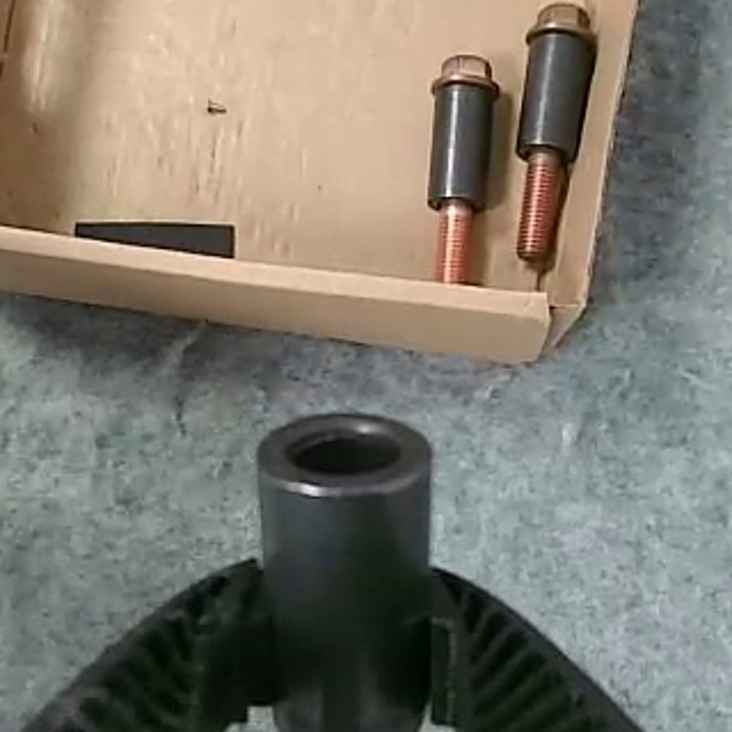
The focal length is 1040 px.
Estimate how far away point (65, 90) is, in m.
0.34
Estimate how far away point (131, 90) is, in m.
0.34
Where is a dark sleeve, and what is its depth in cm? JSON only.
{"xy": [348, 563], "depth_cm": 12.0}
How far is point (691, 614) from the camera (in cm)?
30.6
